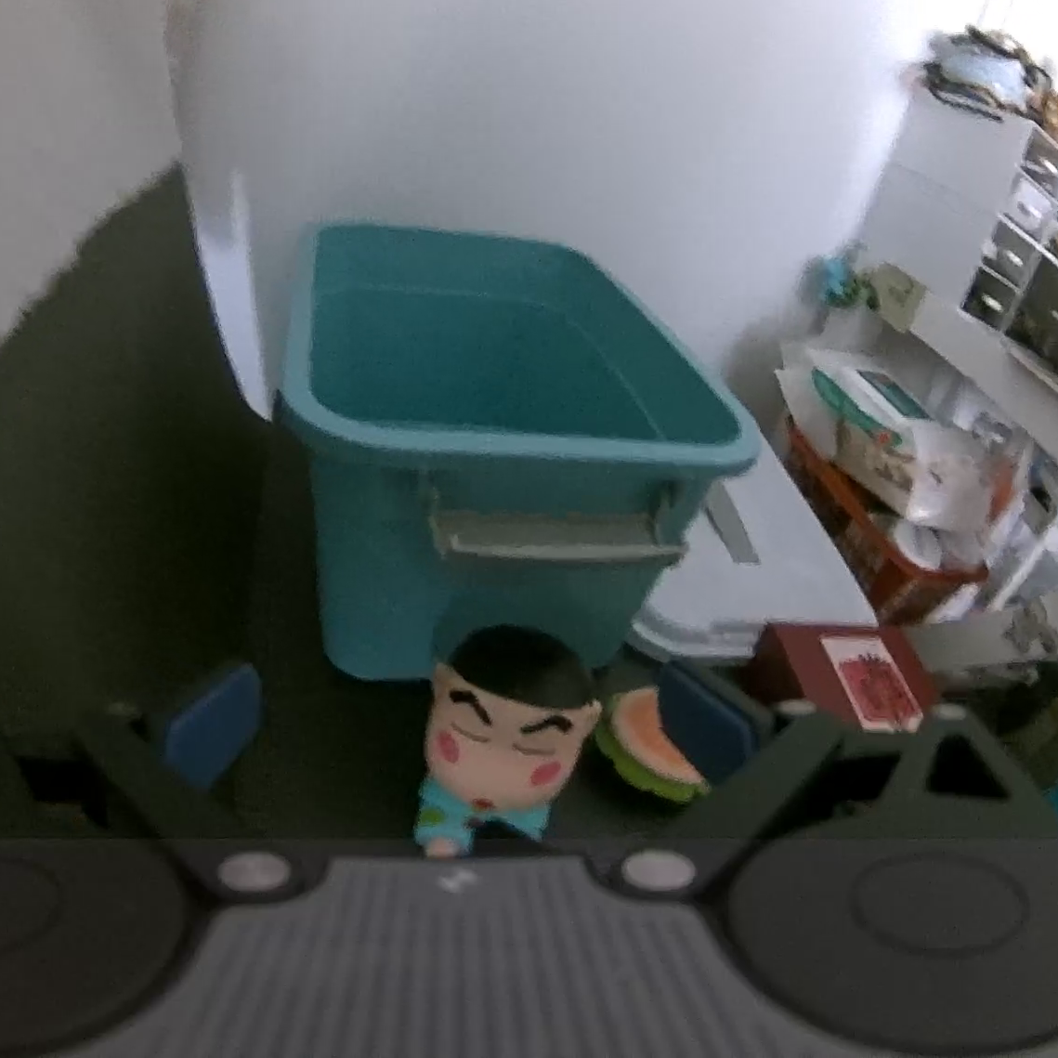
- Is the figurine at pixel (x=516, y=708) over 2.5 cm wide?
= yes
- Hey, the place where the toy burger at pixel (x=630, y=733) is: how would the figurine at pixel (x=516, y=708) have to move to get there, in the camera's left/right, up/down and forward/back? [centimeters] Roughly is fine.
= right by 5 / down by 3 / forward by 6
